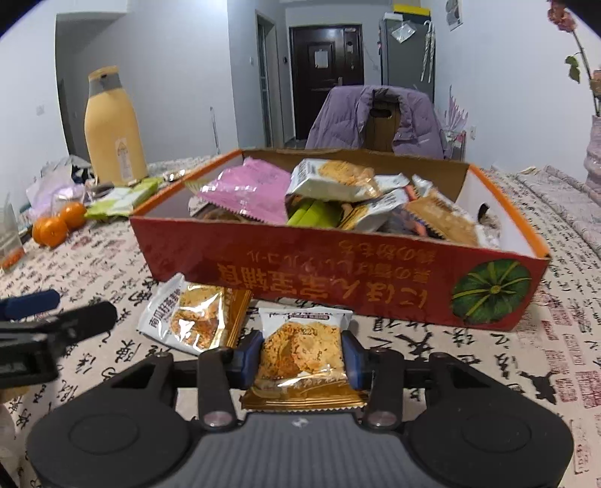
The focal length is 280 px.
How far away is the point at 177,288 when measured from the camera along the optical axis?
21.1 centimetres

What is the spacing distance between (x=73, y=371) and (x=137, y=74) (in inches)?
135.95

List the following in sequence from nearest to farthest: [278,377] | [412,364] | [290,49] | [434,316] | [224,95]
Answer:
[412,364] < [278,377] < [434,316] < [224,95] < [290,49]

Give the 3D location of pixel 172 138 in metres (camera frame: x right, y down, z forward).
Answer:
(-1.422, -1.461, 2.593)

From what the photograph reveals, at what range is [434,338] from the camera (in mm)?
177

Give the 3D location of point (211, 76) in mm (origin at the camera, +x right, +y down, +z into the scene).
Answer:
(-880, -1912, 2148)

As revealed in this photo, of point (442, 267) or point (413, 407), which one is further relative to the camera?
point (442, 267)

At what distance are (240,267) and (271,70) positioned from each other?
4.05 m

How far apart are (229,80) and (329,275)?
2803 millimetres

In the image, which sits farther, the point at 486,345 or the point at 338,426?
the point at 486,345

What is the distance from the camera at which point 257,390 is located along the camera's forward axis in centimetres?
12.1

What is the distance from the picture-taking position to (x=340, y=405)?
0.372ft

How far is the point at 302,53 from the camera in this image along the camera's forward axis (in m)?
3.52

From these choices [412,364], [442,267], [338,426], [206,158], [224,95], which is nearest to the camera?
[338,426]

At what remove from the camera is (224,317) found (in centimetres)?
18.8

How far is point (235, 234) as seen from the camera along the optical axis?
7.13 inches

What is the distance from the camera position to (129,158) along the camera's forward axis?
0.52 m

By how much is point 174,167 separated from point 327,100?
2.538 feet

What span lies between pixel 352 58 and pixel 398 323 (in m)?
4.79

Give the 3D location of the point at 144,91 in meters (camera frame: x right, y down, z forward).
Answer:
(-1.741, -2.006, 2.261)

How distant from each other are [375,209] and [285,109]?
4.46 m

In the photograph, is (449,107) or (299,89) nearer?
(449,107)

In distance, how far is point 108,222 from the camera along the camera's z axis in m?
0.39
